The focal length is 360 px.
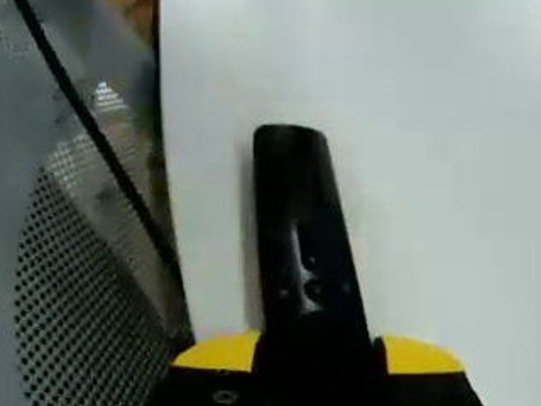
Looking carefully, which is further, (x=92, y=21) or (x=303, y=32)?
(x=303, y=32)

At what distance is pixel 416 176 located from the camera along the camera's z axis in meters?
0.17

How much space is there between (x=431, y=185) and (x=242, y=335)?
0.389ft

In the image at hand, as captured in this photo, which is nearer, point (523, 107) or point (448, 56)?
point (523, 107)

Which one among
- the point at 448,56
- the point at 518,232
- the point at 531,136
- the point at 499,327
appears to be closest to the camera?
the point at 499,327

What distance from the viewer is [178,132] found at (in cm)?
19.7

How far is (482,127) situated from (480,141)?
0.044ft

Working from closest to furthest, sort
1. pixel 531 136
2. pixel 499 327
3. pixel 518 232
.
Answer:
pixel 499 327 < pixel 518 232 < pixel 531 136

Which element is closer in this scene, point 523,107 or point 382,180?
point 382,180

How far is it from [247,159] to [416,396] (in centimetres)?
13.9

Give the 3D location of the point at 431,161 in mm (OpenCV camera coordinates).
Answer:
(86, -21, 176)

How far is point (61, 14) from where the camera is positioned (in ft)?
0.53

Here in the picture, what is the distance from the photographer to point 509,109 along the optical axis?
19.7 cm

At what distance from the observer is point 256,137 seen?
167 mm

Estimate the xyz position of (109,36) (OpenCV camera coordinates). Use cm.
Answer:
(-11.1, -10.6, 20.3)

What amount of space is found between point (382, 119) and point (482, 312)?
120 millimetres

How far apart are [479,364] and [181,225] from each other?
0.467ft

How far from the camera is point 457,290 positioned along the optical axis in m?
0.14

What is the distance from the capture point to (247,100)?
21.0 centimetres

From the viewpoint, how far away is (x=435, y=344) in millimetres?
125

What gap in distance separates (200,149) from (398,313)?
0.13m

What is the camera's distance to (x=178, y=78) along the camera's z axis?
0.746 ft

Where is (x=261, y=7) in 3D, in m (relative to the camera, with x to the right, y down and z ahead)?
(-0.012, -0.171, 0.282)
